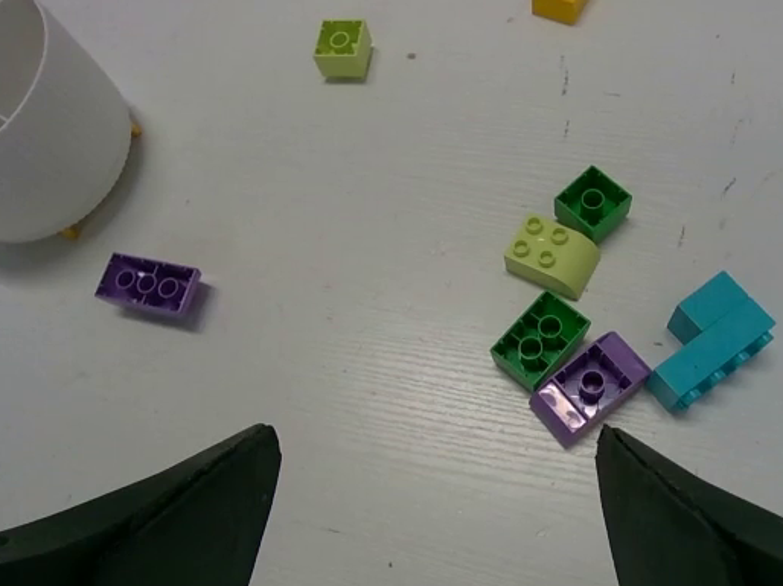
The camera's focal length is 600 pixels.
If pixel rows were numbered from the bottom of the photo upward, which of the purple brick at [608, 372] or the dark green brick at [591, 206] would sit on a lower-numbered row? the purple brick
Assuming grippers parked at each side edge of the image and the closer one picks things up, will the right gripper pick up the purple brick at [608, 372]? yes
